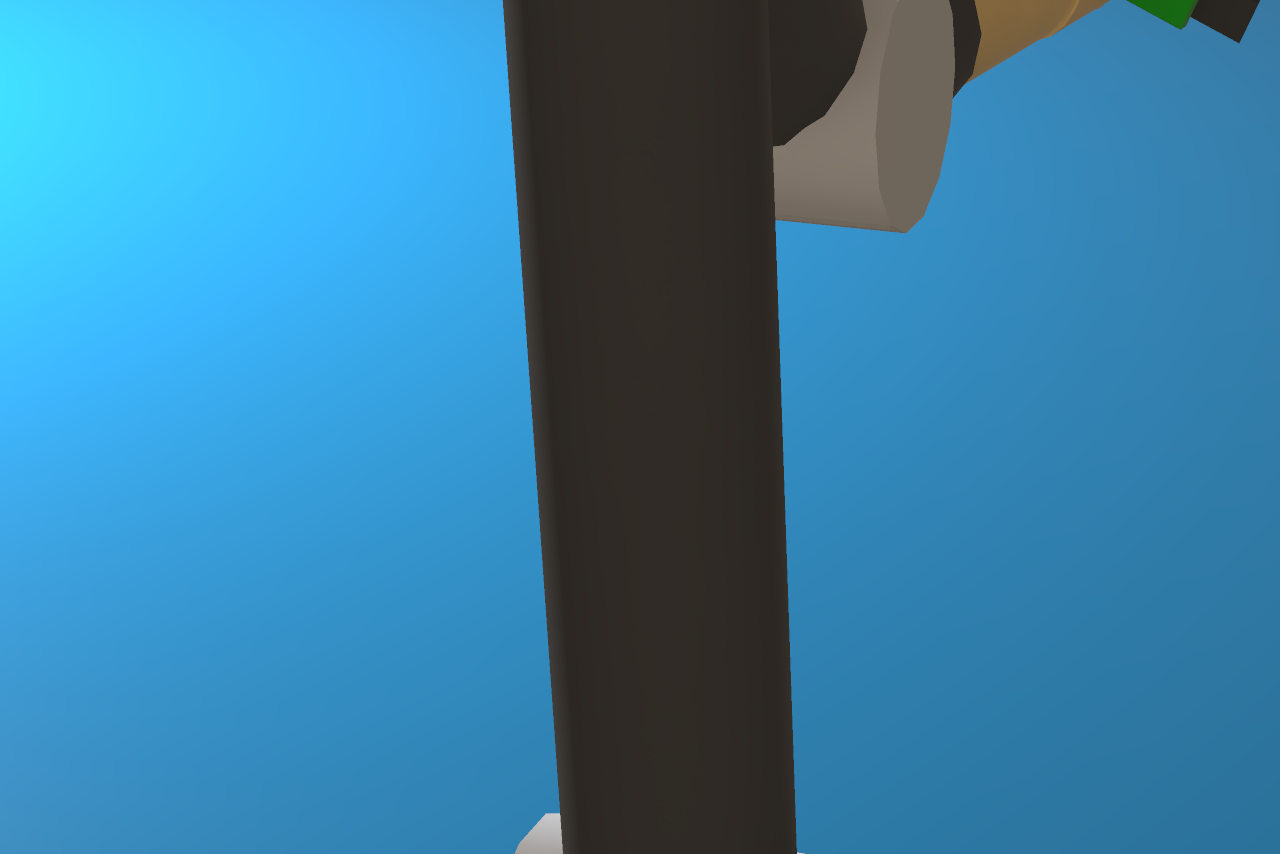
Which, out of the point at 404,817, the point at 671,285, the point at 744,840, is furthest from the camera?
the point at 404,817

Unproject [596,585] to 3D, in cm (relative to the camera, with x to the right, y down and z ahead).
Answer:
(-0.9, 3.2, 66.9)

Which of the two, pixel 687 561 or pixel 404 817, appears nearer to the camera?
pixel 687 561

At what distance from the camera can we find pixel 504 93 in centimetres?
193.1

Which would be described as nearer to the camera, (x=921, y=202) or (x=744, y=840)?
(x=744, y=840)

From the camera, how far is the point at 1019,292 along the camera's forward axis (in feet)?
5.16

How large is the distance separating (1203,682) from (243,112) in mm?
893

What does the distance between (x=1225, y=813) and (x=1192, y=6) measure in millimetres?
261

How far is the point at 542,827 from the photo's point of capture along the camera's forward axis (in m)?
0.74

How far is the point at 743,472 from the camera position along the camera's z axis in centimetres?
66.1

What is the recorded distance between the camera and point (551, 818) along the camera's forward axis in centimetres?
74.3

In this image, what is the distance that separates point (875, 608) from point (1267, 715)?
6.26 inches

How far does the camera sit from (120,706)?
115.1cm

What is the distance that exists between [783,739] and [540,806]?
38.7cm

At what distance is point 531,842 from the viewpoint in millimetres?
732

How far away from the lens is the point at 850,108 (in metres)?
0.80

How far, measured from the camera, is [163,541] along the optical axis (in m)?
1.29

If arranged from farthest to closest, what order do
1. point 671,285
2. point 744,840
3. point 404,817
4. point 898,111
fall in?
point 404,817 → point 898,111 → point 744,840 → point 671,285

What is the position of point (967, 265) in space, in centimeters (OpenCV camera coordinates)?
(15.9, -7.9, 161.2)

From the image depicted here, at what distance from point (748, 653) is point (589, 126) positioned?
12.1 centimetres

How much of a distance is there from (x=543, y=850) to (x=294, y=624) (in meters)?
0.50

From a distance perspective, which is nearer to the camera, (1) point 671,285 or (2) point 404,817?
(1) point 671,285

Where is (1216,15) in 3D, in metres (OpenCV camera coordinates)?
(0.173, -0.123, 0.994)
